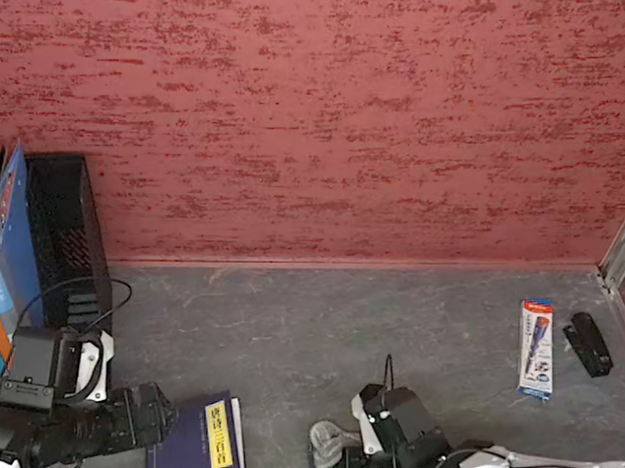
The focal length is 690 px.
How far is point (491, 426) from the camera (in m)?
1.044
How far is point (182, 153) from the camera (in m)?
1.082
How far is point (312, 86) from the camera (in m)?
0.987
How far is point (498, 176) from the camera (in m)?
1.109
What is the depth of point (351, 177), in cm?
110.9
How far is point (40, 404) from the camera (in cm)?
62.7
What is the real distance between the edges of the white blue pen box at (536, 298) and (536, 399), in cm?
19.2
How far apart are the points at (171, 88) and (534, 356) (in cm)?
69.3
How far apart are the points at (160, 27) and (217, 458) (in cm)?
58.0
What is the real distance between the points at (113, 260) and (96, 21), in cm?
44.2
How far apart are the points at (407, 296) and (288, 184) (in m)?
0.288
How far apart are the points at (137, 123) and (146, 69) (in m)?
0.092
